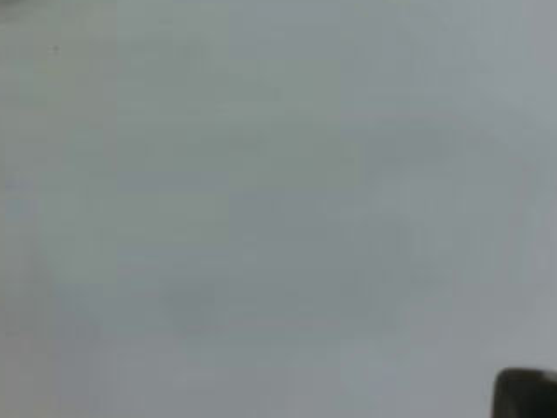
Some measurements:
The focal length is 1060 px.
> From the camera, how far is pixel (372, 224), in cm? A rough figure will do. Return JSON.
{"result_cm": 53}
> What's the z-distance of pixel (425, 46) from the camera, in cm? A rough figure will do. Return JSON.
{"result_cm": 59}
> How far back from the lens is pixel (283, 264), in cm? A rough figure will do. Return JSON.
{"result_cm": 52}
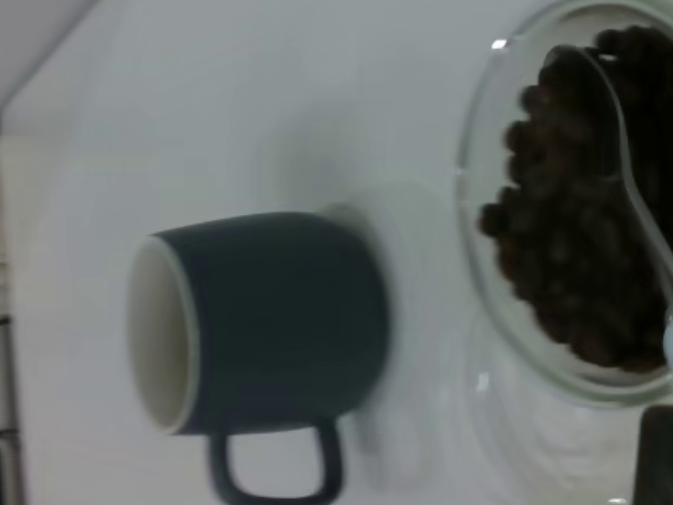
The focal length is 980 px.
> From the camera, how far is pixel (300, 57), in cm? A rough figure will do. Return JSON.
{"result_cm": 46}
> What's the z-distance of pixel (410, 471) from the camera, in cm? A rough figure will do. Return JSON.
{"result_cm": 41}
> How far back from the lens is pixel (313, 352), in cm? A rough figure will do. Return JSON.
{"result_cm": 39}
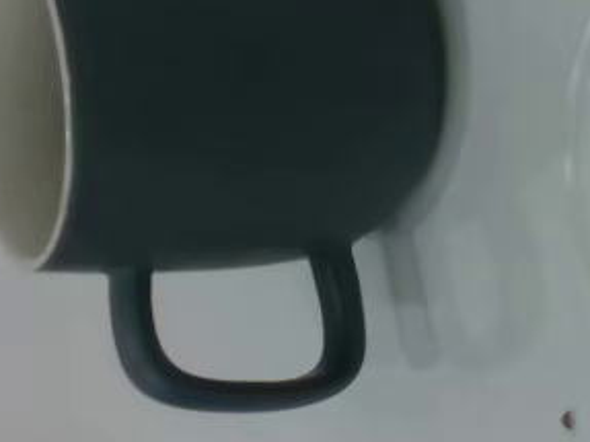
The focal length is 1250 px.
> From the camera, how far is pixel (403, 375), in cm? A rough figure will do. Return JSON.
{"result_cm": 31}
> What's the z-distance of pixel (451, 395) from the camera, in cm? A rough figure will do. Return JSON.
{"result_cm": 30}
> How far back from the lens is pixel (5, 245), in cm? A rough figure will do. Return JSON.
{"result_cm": 28}
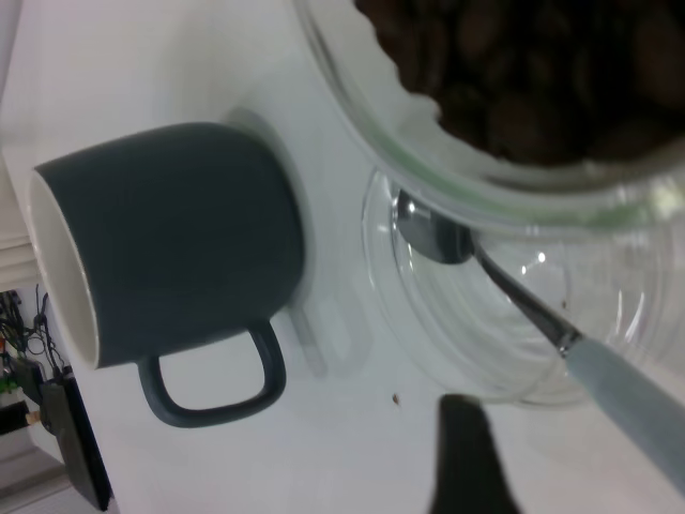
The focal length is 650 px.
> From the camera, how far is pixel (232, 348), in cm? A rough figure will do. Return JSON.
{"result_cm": 37}
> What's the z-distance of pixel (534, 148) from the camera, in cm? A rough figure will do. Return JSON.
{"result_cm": 8}
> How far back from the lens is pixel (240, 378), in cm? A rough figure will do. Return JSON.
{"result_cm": 37}
